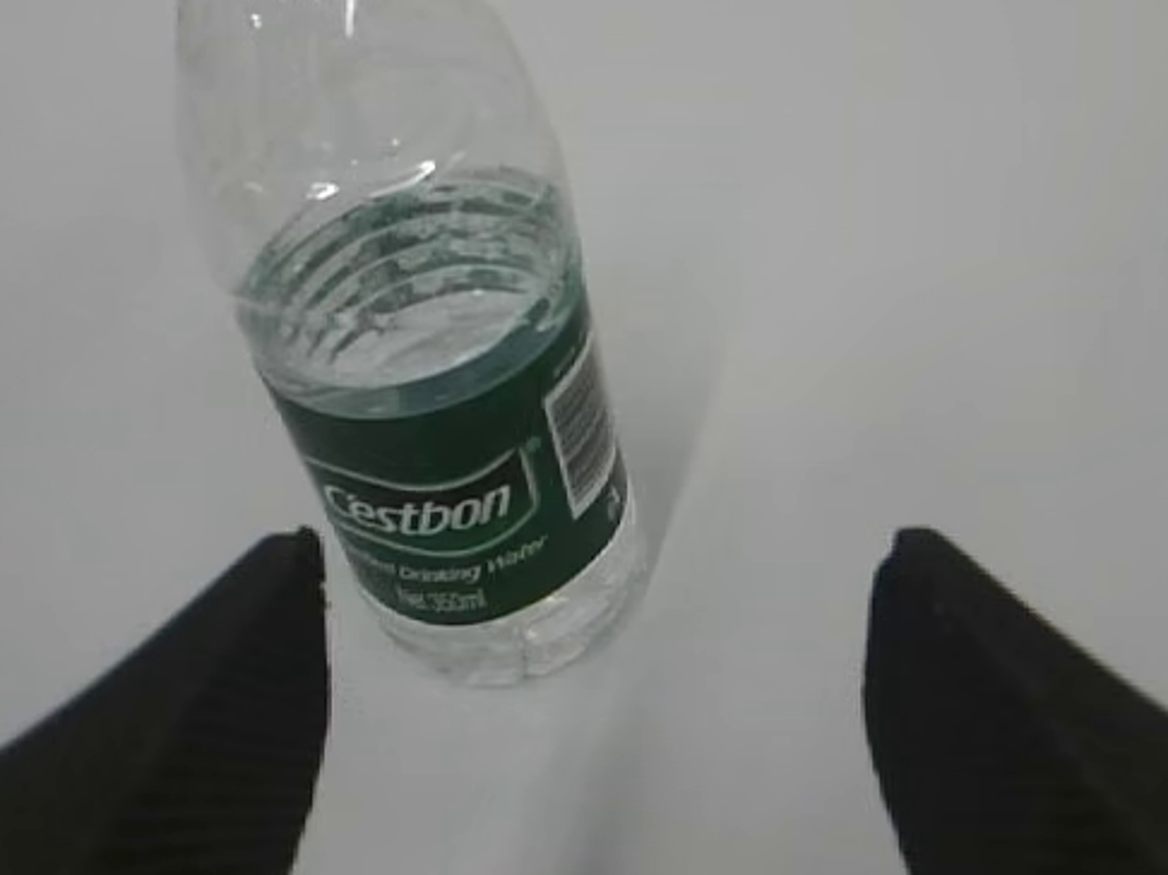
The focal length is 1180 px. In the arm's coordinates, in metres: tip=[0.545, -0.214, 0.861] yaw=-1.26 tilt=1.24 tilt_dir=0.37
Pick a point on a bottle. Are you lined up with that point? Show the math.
Bottle: at (426, 349)
Going straight down, the gripper lands: below the image
Offset right in the image ≈ -0.028 m
Offset up in the image ≈ 0.058 m
Image right, in the arm's axes = (cos(yaw), sin(yaw)) = (cos(-1.26), sin(-1.26)) = (0.306, -0.952)
Image up, in the arm's axes = (-sin(yaw), cos(yaw)) = (0.952, 0.306)
Move = offset right × image right + offset up × image up = -0.028 × (0.306, -0.952) + 0.058 × (0.952, 0.306) = (0.047, 0.044) m
New position = tip + move = (0.545, -0.214) + (0.047, 0.044) = (0.592, -0.170) m
Length of the move = √(0.047² + 0.044²) = 0.064 m
Lined up (within 0.02 m)? 0.064 ≥ 0.02, so no
